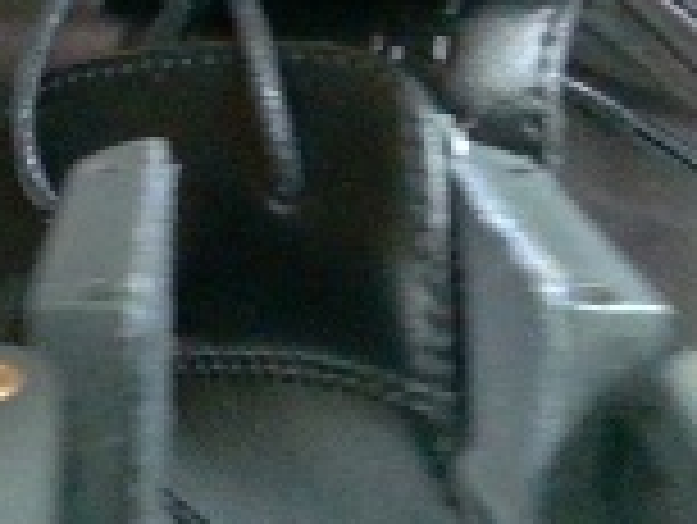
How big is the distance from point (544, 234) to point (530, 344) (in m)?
0.011

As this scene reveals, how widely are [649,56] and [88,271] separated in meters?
0.098

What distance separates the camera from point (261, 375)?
9.6cm

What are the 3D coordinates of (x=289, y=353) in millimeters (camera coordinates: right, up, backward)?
(-6, -9, -95)

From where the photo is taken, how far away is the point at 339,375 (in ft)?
0.309

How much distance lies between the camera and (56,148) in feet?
0.403

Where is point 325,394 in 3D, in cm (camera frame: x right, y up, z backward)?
(-0.2, -1.2, -9.5)

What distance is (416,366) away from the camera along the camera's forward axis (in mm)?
93

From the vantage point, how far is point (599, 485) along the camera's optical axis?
3.14 inches

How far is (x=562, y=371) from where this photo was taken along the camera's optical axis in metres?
0.078

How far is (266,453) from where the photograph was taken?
0.322 feet

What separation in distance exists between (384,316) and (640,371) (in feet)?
0.079

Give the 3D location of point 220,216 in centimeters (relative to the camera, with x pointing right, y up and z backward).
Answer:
(-1.4, 0.5, -10.3)

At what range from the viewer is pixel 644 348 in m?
0.078

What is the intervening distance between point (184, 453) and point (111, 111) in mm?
46

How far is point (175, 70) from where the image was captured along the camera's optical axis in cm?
12.0
